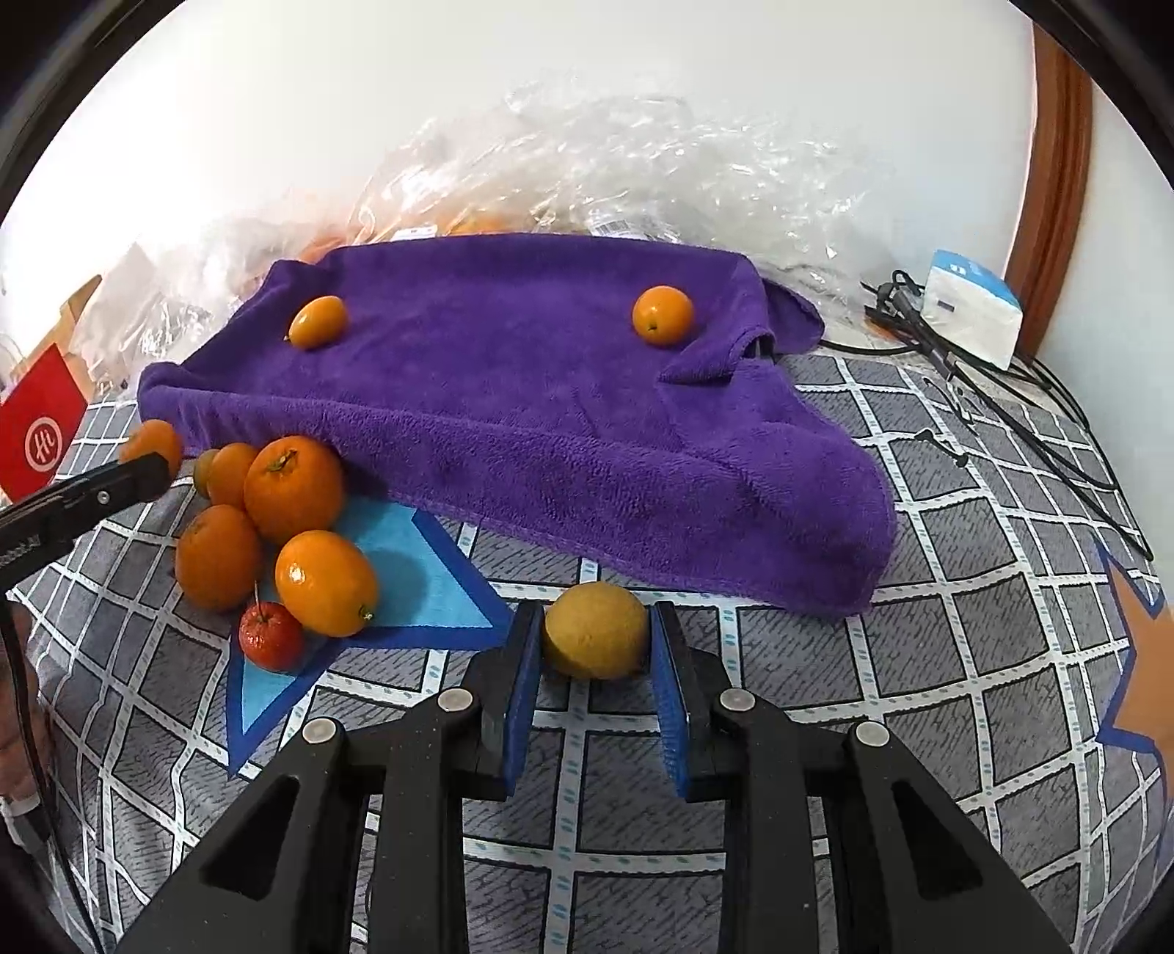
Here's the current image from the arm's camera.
The dull yellow-brown round fruit located at column 596, row 627 less wide than 10 mm?
no
Okay, the purple towel versus the dull yellow-brown round fruit located at column 596, row 627: which one's closer to the camera? Answer in a sentence.
The dull yellow-brown round fruit is the nearer one.
